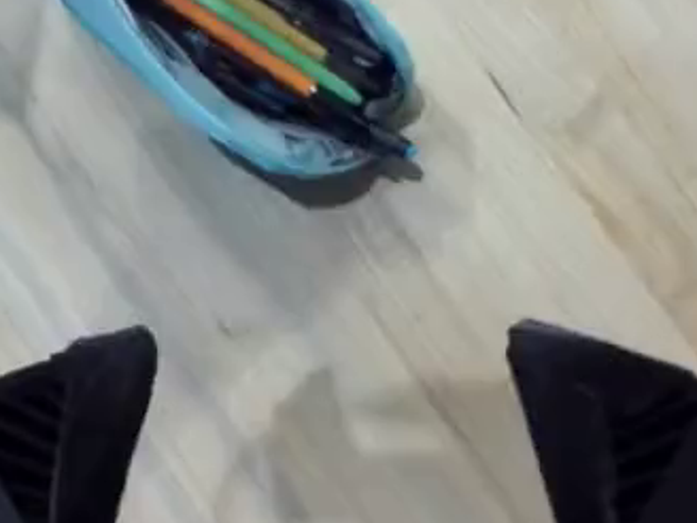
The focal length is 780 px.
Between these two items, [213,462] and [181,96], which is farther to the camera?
[213,462]

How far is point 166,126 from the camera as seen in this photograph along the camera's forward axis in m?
0.46

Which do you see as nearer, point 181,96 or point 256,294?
point 181,96

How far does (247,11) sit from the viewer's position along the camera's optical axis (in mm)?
429

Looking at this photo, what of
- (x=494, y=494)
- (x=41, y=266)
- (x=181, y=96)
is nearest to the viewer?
(x=181, y=96)

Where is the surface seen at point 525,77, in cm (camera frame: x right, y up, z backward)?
(10.1, 10.5, -45.2)

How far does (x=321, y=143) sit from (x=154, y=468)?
21.1 centimetres

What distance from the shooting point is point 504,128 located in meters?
0.45

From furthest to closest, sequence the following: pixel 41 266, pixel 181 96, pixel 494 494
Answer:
pixel 41 266 > pixel 494 494 > pixel 181 96

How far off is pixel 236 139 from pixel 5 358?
208mm

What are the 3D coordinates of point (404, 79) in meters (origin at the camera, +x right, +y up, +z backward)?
(0.028, 0.092, -0.399)

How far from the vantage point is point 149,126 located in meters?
0.47

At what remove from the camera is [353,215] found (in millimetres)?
452

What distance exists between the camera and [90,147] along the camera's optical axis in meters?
0.47

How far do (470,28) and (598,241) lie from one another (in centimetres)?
14.2

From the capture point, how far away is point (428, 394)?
0.44 metres

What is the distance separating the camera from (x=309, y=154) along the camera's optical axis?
39.5cm

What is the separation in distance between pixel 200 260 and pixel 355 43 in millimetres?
151

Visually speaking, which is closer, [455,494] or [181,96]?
[181,96]

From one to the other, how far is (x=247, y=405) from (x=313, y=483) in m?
0.06

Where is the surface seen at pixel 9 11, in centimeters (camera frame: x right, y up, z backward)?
(-20.8, 15.3, -47.6)

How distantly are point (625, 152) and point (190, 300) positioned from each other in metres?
0.26

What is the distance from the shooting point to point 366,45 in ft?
1.39
